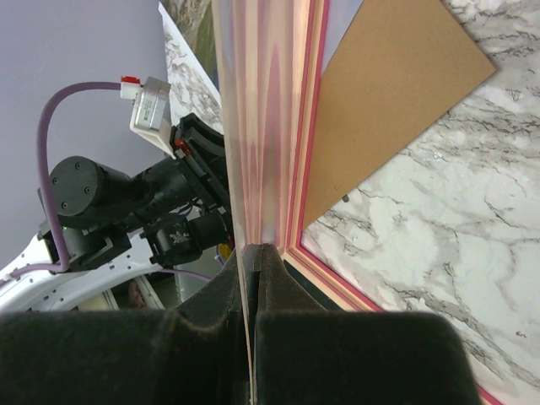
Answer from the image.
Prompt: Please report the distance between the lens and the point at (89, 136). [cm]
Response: 69.4 cm

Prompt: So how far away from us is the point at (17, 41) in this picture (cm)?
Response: 55.3 cm

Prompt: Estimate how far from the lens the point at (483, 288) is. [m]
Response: 0.274 m

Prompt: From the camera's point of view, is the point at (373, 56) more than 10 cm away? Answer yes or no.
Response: yes

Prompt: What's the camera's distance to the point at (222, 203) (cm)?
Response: 38.1 cm

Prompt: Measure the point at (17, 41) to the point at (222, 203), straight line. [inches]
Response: 19.4 in

